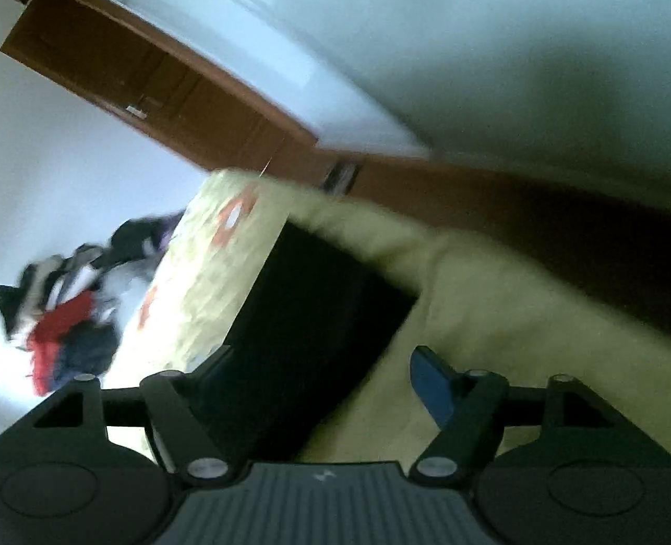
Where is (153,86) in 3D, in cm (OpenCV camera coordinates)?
(-115.1, -117.9, 208.5)

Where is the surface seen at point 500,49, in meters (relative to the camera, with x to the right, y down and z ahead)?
(0.216, -0.286, 0.413)

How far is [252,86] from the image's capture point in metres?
1.371

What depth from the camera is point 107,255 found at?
7.188 feet

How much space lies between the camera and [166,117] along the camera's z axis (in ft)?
7.167

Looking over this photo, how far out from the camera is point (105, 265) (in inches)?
81.85

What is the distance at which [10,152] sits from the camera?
1.815 meters

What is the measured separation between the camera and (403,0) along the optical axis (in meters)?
0.427

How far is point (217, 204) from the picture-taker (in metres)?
0.588

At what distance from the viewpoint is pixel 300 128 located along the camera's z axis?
1556 mm

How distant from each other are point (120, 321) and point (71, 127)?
130.4 cm

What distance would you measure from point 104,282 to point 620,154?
2.398 meters

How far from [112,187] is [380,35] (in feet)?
7.382

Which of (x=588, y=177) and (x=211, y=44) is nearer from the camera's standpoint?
(x=588, y=177)

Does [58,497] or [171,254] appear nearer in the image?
[58,497]

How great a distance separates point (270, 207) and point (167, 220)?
2145mm

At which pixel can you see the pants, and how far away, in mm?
[85,354], 1702 mm

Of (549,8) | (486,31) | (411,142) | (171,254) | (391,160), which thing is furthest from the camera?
(391,160)

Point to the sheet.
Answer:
(511, 320)
